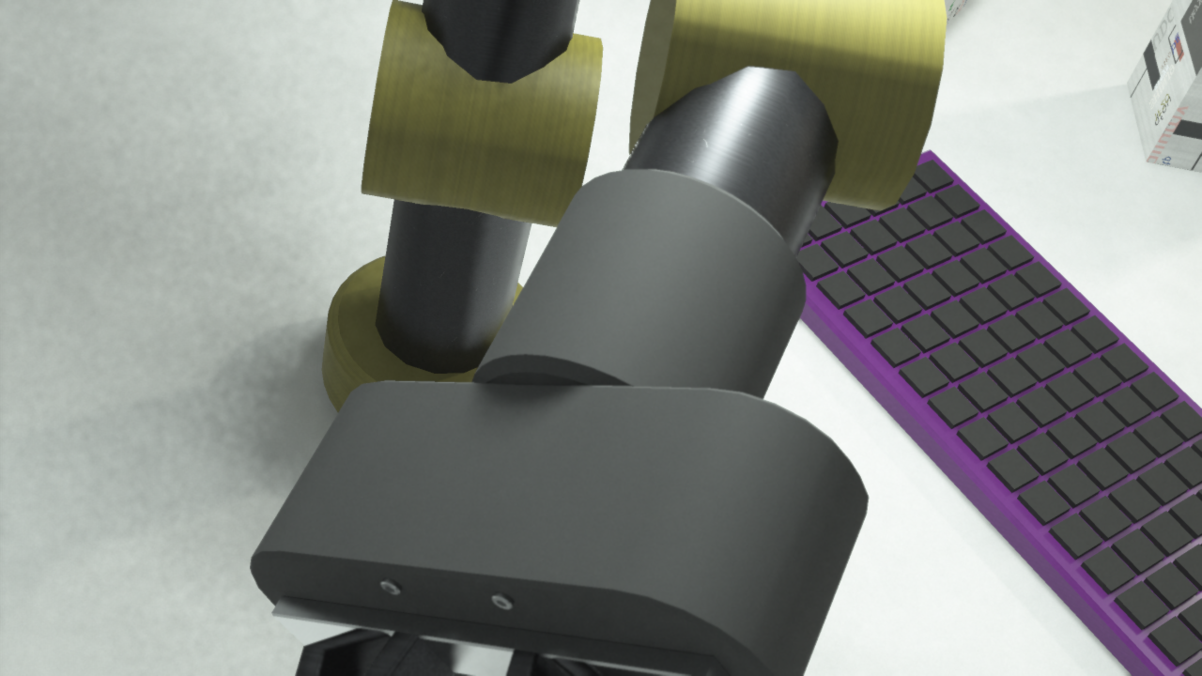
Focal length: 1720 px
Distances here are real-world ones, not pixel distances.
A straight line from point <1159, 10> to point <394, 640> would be 764 millimetres long.
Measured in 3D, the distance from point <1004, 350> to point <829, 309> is 81 millimetres.
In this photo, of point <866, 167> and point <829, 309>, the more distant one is point <829, 309>.
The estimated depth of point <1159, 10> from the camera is 1011 millimetres.
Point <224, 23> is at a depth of 840 millimetres.
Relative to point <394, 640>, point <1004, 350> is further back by 374 millimetres.
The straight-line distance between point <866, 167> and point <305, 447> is 297 millimetres.
